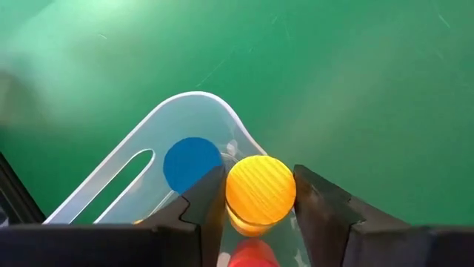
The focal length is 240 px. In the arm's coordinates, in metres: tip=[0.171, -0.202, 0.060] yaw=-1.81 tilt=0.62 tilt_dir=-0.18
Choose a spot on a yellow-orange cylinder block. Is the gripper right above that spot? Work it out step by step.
Yellow-orange cylinder block: pixel (260, 190)
Where the gripper would land: (260, 177)
Gap right in the image: about -0.001 m
Gap up in the image: about -0.007 m
Image right, in the arm's axes = (cos(yaw), sin(yaw)) = (cos(-1.81), sin(-1.81)) = (-0.237, -0.972)
Image up, in the arm's axes = (-sin(yaw), cos(yaw)) = (0.972, -0.237)
Move = gap right * image right + gap up * image up = -0.001 * (-0.237, -0.972) + (-0.007) * (0.972, -0.237) = (-0.007, 0.003) m
Goal = tip + move = (0.171, -0.202) + (-0.007, 0.003) = (0.164, -0.199) m
Length of the move = sqrt((-0.007)^2 + 0.003^2) = 0.008 m
Lined up (within 0.02 m)? 0.008 < 0.02, so yes
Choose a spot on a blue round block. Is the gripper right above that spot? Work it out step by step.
Blue round block: pixel (191, 163)
Where the gripper would land: (260, 177)
Gap right in the image: about -0.032 m
Gap up in the image: about 0.006 m
Image right, in the arm's axes = (cos(yaw), sin(yaw)) = (cos(-1.81), sin(-1.81)) = (-0.237, -0.972)
Image up, in the arm's axes = (-sin(yaw), cos(yaw)) = (0.972, -0.237)
Move = gap right * image right + gap up * image up = -0.032 * (-0.237, -0.972) + 0.006 * (0.972, -0.237) = (0.013, 0.030) m
Goal = tip + move = (0.171, -0.202) + (0.013, 0.030) = (0.184, -0.172) m
Length of the move = sqrt(0.013^2 + 0.030^2) = 0.033 m
Lined up (within 0.02 m)? 0.033 >= 0.02, so no
